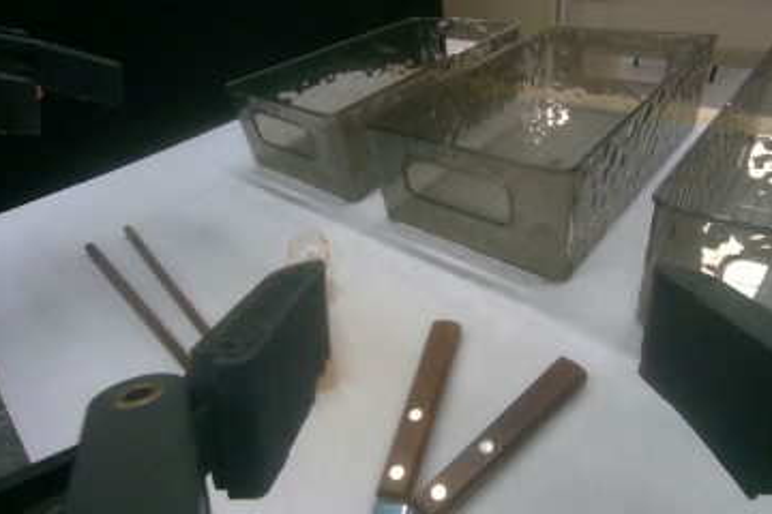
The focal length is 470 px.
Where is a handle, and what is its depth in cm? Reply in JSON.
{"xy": [472, 465], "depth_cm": 18.9}
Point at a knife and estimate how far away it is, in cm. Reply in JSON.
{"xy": [419, 412], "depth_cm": 21.1}
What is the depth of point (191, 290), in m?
0.316
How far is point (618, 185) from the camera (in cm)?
29.9
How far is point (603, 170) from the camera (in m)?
0.269
